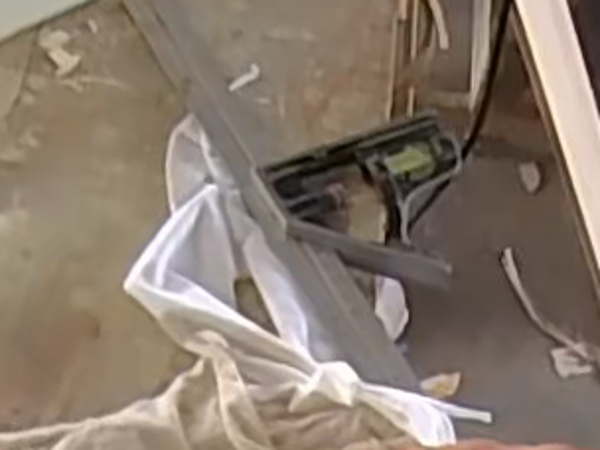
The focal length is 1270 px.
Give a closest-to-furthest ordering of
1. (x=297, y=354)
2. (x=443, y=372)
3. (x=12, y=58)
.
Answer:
(x=297, y=354)
(x=12, y=58)
(x=443, y=372)

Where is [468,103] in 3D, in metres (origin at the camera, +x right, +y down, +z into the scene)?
(0.225, -0.163, 1.728)

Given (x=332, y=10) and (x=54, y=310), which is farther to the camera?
(x=332, y=10)

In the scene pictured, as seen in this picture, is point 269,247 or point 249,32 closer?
point 269,247

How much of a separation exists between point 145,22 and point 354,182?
16.0 cm

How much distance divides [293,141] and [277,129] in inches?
0.48

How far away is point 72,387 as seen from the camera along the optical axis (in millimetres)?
575

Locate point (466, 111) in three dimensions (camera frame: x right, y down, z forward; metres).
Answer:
(0.221, -0.151, 1.714)

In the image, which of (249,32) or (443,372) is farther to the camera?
(443,372)

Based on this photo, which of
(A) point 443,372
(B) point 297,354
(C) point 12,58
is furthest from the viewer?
(A) point 443,372

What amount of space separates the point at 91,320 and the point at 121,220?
0.061m

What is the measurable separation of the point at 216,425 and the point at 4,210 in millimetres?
181

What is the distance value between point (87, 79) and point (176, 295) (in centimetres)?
16.2

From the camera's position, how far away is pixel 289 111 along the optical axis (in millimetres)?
690

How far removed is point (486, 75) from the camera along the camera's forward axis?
1677 millimetres

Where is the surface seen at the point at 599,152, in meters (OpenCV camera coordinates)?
(0.279, -0.067, 1.213)

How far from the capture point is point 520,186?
5.928 feet

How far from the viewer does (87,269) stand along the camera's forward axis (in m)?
0.611

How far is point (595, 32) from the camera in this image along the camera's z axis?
180.7 cm

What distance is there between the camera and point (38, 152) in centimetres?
65.8

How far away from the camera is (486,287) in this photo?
1.613 meters

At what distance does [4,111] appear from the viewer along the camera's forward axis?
669 millimetres

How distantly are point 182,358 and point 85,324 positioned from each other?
0.163ft
